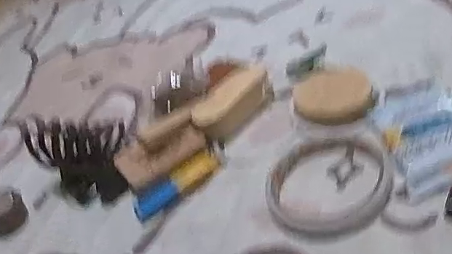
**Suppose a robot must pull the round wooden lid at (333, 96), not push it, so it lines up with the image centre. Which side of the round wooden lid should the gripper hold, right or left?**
Left.

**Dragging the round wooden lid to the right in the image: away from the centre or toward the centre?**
Away from the centre.

